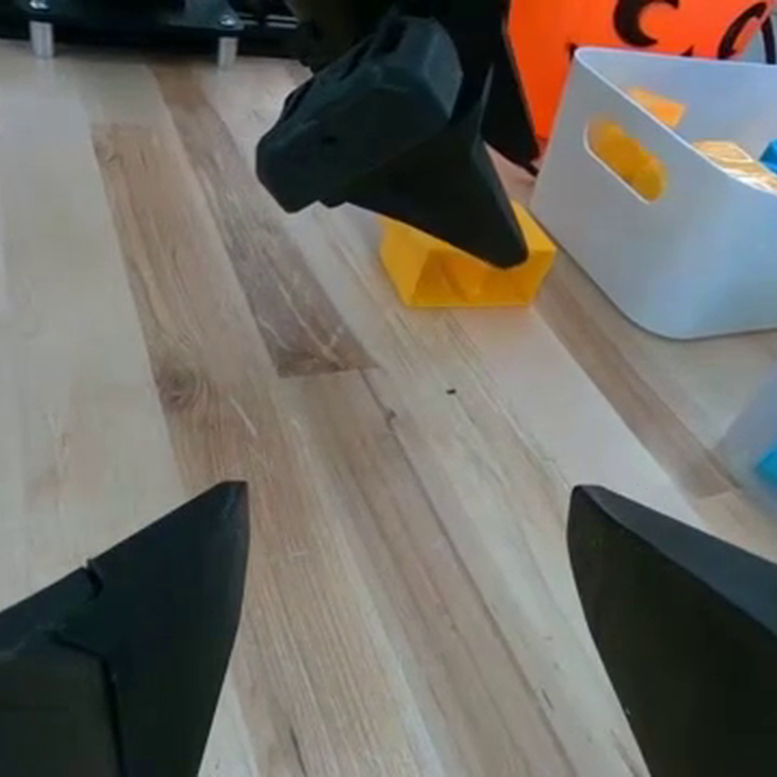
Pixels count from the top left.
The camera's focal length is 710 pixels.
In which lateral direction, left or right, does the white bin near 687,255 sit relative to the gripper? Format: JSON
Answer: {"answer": "right"}
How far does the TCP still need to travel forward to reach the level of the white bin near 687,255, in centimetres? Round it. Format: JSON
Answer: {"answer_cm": 21}
